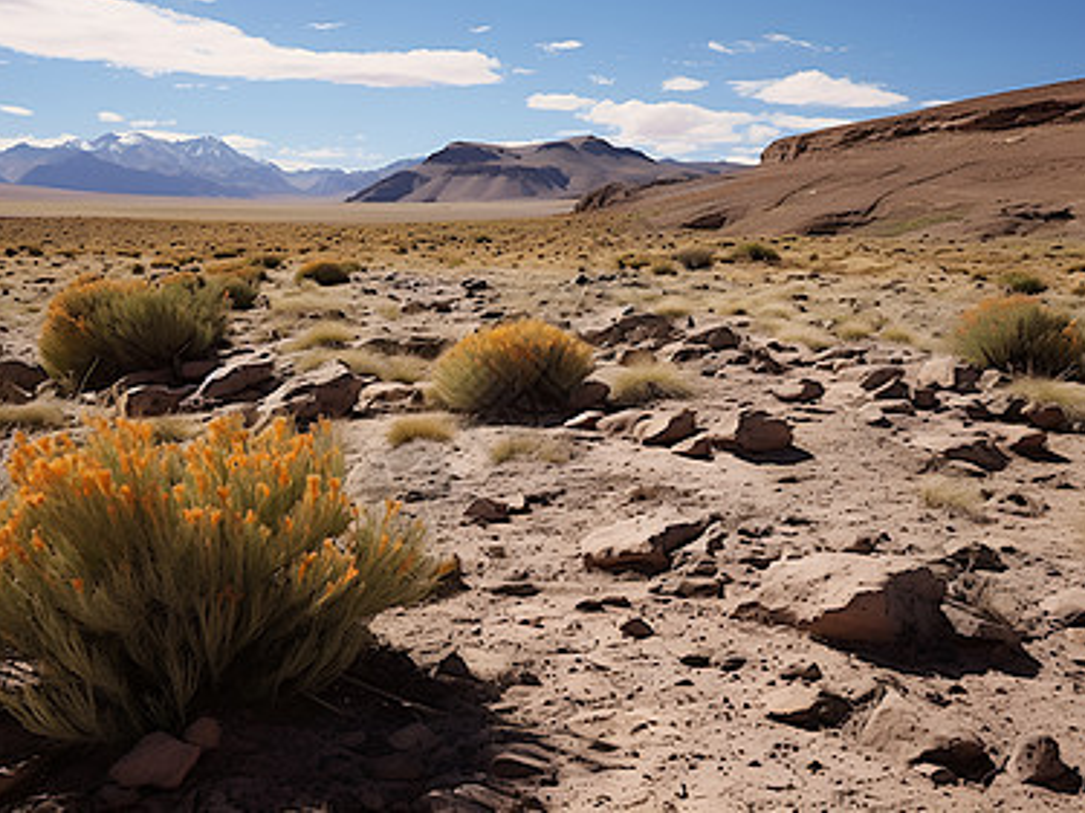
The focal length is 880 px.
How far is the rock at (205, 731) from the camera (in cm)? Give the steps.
Endpoints: (183, 733), (223, 733)
True size ≈ 11.5 cm
Size in pixels = 223 − 183 = 40 px
Depth = focal length × true size / size in pixels = 880 × 11.5 / 40 = 253.0 cm
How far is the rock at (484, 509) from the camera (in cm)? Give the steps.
Endpoints: (463, 512), (510, 512)
True size ≈ 27.2 cm
Size in pixels = 510 − 463 = 47 px
Depth = focal length × true size / size in pixels = 880 × 27.2 / 47 = 509.3 cm
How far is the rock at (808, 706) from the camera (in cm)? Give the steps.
Endpoints: (766, 703), (850, 714)
True size ≈ 27.8 cm
Size in pixels = √((850 − 766)² + (714 − 703)²) = 85 px
Depth = focal length × true size / size in pixels = 880 × 27.8 / 85 = 287.8 cm
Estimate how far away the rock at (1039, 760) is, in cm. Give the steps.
Endpoints: (1006, 769), (1078, 769)
True size ≈ 20.6 cm
Size in pixels = 1078 − 1006 = 72 px
Depth = focal length × true size / size in pixels = 880 × 20.6 / 72 = 251.8 cm
